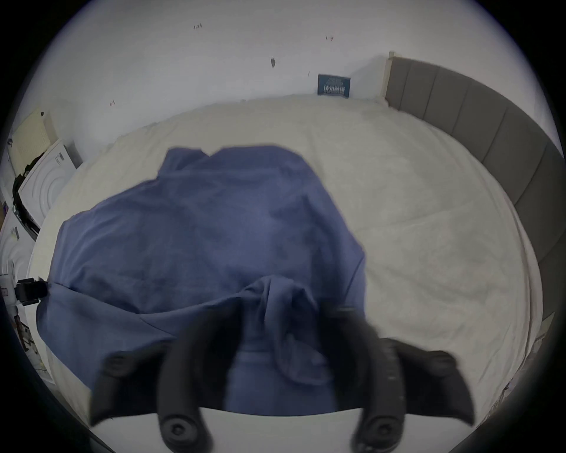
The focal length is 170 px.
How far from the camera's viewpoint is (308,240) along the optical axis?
0.489ft

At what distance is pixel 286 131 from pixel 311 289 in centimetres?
31.0

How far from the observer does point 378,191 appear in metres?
0.20

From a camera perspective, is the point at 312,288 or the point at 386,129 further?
the point at 386,129

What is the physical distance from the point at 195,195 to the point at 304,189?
128 millimetres

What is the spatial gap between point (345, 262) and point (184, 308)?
0.14 m

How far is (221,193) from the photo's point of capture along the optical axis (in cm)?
18.3

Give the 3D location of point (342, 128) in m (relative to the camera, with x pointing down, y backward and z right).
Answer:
(-0.225, -0.326, 0.137)

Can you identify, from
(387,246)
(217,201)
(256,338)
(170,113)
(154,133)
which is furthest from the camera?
(170,113)

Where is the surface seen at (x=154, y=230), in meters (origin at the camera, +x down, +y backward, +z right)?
(0.004, -0.168, -0.159)

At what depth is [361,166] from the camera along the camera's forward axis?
23.4 centimetres

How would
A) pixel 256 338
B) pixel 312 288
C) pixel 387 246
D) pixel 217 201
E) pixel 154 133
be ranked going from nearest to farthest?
1. pixel 256 338
2. pixel 312 288
3. pixel 387 246
4. pixel 217 201
5. pixel 154 133

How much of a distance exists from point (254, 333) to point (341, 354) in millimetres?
67

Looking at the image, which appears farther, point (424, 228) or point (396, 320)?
point (424, 228)

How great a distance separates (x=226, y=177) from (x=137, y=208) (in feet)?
0.49

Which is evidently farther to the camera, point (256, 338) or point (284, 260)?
point (284, 260)

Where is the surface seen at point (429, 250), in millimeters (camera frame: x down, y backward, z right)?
(29, -149, 177)

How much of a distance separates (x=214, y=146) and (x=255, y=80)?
636 millimetres

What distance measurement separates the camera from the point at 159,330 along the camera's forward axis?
107 mm

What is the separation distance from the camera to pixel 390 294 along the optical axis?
5.09 inches

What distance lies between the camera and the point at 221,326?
7.6cm

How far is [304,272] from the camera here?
0.13m

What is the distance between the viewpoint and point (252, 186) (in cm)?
18.9
